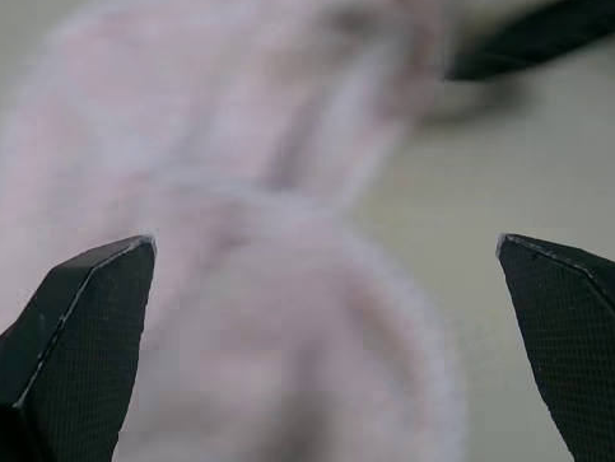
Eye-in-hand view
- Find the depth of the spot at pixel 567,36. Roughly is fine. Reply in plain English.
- I'd estimate 7 inches.
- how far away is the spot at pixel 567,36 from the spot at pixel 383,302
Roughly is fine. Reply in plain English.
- Just about 5 inches.
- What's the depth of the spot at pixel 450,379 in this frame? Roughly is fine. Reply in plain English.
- Depth: 6 inches.
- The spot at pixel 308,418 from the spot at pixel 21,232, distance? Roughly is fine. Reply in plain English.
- Roughly 5 inches.
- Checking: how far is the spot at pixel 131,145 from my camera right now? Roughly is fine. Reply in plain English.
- Depth: 8 inches.
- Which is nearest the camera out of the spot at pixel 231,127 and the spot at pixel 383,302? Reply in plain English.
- The spot at pixel 383,302 sits closer.
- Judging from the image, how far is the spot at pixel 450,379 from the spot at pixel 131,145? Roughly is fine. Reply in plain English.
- The distance is about 6 inches.
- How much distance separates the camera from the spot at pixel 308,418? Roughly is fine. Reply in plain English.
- Approximately 6 inches.
